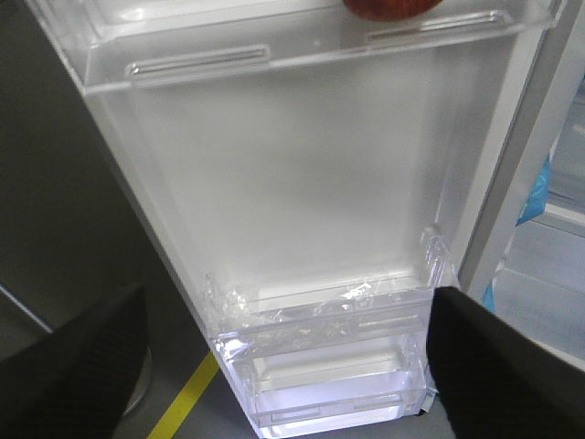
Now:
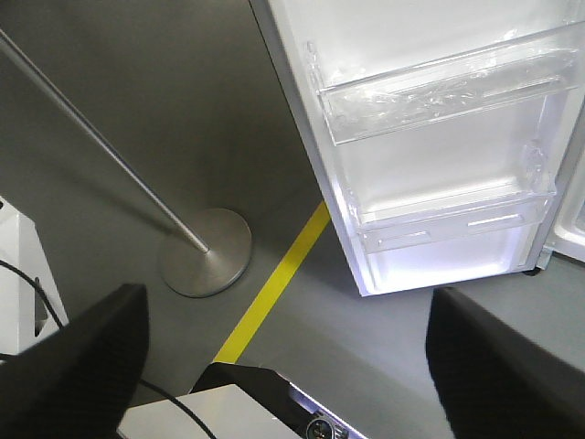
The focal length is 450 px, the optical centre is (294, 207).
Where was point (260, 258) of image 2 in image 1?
[160, 383]
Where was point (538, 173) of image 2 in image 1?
[413, 357]
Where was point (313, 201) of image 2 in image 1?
hidden
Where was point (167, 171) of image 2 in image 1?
[72, 275]
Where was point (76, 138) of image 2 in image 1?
out of view
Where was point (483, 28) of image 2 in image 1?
[359, 265]
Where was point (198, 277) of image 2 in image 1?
hidden
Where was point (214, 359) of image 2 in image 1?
out of view
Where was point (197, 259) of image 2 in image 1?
hidden
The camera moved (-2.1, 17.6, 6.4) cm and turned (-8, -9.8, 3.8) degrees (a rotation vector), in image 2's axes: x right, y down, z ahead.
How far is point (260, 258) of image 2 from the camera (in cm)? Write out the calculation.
Match in image 1: (160, 383)
Lens distortion: small
Without the rotation = (160, 383) rotated by (8, 9.8, -3.8) degrees = (253, 315)
Shift in y = 315 - 258 = 57 px
Pixels from centre = 315 - 207 = 108 px
Depth = (focal length · move down - pixels from centre · move ahead) / shift = (450 · 17.6 - 108 · 6.4) / 57 = (7920 - 691.2) / 57 = 7228.8 / 57 = 126.8 cm
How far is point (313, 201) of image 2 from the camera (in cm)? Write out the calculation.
Match in image 1: hidden, so can't triangulate
Estimated depth ≈ 131.4 cm
